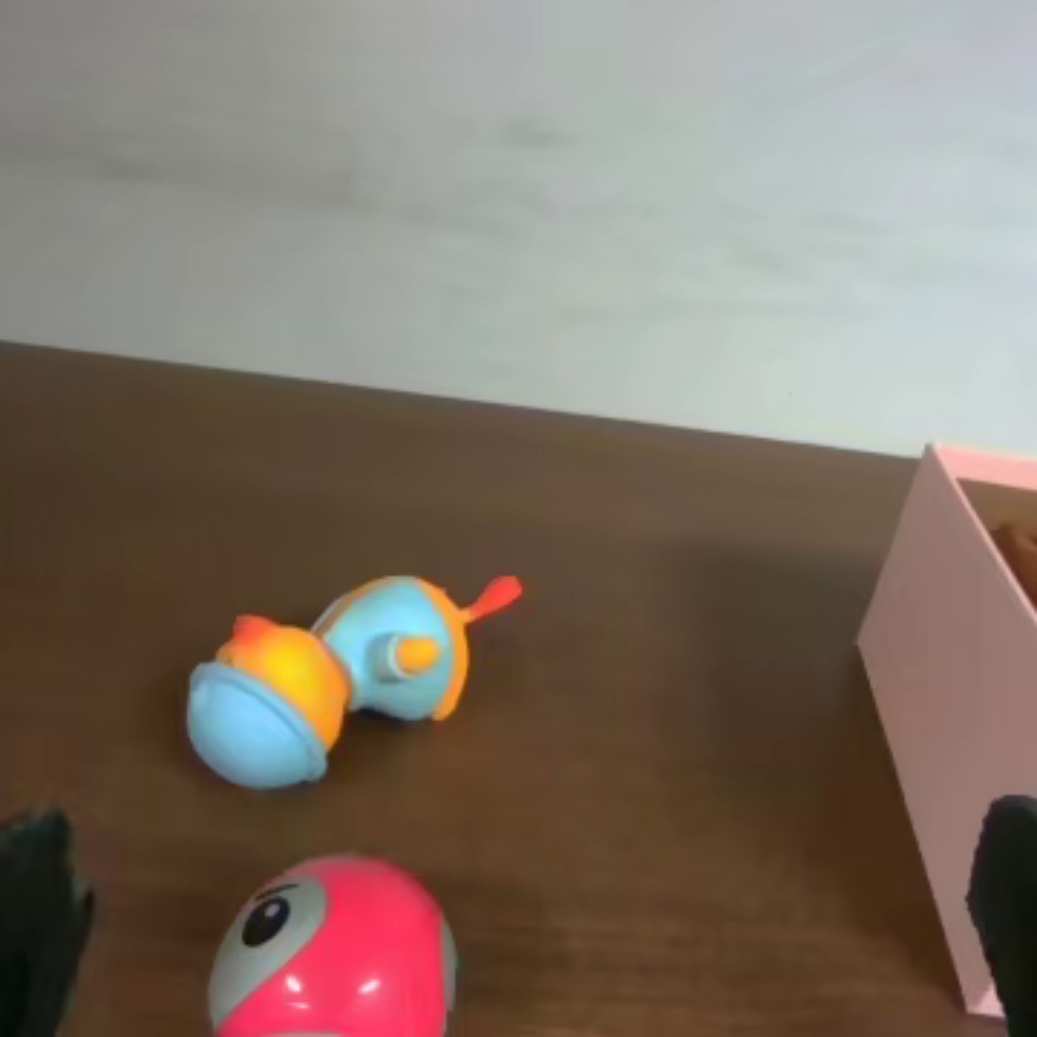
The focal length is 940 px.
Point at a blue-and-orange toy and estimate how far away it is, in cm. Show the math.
Location: (378, 661)
Opposite edges: (189, 723), (467, 646)
Apparent size = sqrt((467 - 189)^2 + (723 - 646)^2) = 288 px
Actual size ≈ 9.9 cm
Distance from the camera = focal length * actual size / apparent size = 940 * 9.9 / 288 = 32.3 cm
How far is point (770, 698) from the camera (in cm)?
39.4
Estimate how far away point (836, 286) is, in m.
0.582
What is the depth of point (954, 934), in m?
0.294
